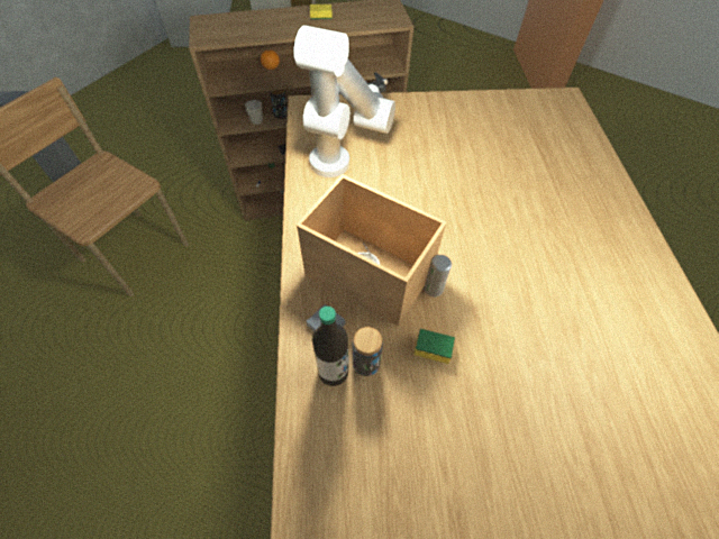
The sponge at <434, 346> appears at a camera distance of 3.5ft.
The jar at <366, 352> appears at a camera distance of 3.1ft.
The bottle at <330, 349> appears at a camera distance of 2.9ft.
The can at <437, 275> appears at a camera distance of 3.6ft.
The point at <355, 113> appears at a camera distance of 4.6ft.
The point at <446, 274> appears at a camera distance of 3.6ft.
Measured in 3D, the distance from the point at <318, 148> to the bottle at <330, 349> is 2.4ft.
